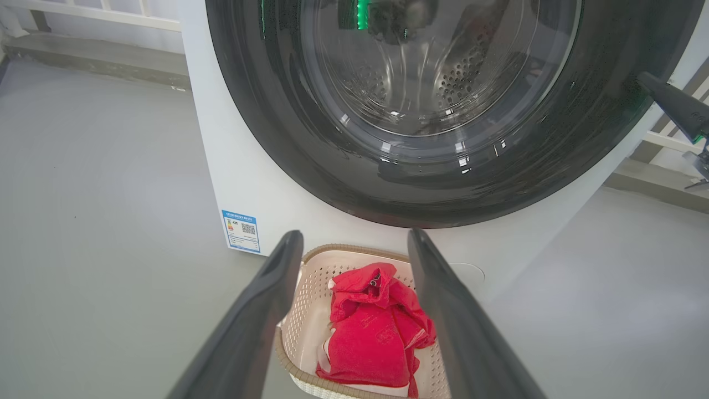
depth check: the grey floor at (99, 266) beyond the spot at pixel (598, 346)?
No
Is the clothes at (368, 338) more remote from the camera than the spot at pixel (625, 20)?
Yes
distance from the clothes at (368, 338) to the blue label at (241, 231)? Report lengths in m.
0.344 meters
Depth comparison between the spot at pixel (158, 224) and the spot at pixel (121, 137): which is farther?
The spot at pixel (121, 137)
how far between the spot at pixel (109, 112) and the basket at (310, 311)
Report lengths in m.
1.096 meters
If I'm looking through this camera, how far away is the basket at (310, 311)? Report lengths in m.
0.496 meters
